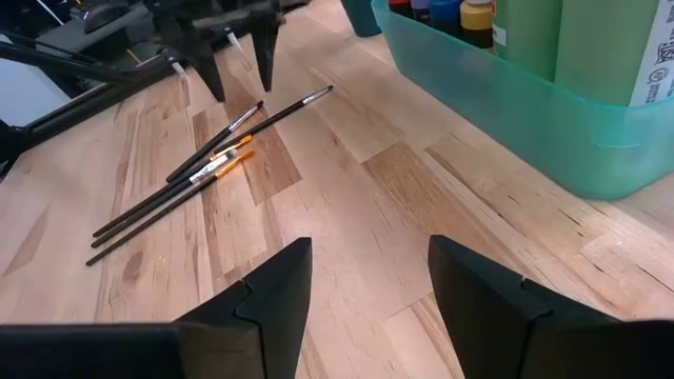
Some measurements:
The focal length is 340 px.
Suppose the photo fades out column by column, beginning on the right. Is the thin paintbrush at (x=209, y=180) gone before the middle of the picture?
No
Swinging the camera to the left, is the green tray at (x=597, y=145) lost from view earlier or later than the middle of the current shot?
Earlier
